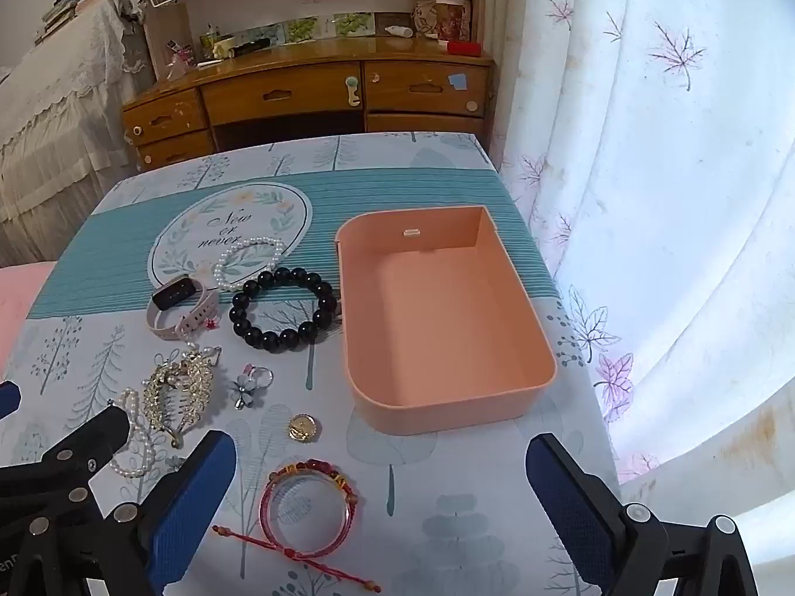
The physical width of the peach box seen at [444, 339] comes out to 14.1 cm.
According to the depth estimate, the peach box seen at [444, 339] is 27.4 cm from the camera.
